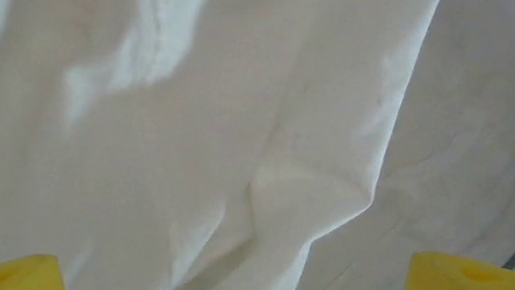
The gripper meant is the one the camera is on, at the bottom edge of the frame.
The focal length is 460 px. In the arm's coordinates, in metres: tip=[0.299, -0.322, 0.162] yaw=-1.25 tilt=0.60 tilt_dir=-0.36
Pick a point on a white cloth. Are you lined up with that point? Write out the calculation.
White cloth: at (150, 34)
Going straight down, the gripper lands at: (118, 178)
Gap right in the picture ≈ 0.015 m
Gap up in the picture ≈ 0.071 m
Picture right, in the arm's axes = (cos(yaw), sin(yaw)) = (cos(-1.25), sin(-1.25)) = (0.315, -0.949)
Picture up, in the arm's axes = (-sin(yaw), cos(yaw)) = (0.949, 0.315)
Move = gap right × picture right + gap up × picture up = 0.015 × (0.315, -0.949) + 0.071 × (0.949, 0.315) = (0.072, 0.008) m
New position = tip + move = (0.299, -0.322) + (0.072, 0.008) = (0.371, -0.314) m
Length of the move = √(0.072² + 0.008²) = 0.072 m
Lined up (within 0.02 m)? 0.072 ≥ 0.02, so no
